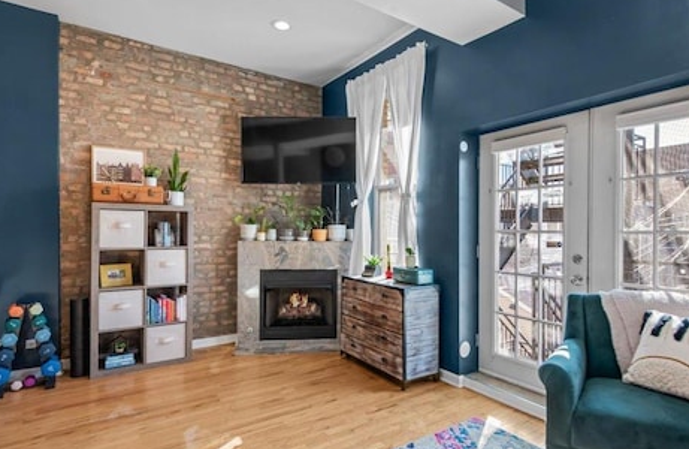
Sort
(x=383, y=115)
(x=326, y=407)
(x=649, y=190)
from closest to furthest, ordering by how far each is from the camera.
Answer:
(x=649, y=190) → (x=326, y=407) → (x=383, y=115)

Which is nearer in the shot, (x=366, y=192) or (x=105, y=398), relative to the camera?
(x=105, y=398)

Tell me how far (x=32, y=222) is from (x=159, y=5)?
2.14 meters

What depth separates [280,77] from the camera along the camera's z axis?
5.17 metres

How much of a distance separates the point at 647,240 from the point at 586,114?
88 centimetres

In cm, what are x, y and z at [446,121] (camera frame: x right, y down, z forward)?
(86, -85, 350)

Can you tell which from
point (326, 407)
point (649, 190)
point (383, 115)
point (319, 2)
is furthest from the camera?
point (383, 115)

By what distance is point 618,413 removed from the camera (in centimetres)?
162

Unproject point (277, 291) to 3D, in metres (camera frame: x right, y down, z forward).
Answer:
(-0.70, 0.72, 4.56)

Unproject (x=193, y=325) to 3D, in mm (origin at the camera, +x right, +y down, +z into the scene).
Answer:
(-1600, 1092, 4624)

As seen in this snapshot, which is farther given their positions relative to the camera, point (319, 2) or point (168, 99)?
point (168, 99)

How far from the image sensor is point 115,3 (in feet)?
12.2

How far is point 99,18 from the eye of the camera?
13.1ft

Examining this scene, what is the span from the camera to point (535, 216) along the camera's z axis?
2.99m

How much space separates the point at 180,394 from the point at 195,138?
2636 mm

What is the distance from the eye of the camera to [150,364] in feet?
13.0

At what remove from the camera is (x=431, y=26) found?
10.0 feet

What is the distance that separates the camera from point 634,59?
7.40ft

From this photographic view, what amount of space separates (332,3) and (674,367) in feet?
11.2

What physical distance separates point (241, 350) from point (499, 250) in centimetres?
277

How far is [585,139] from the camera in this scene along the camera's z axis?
2669mm

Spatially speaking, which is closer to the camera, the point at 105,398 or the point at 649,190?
the point at 649,190

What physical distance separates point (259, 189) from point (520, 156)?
9.83 feet
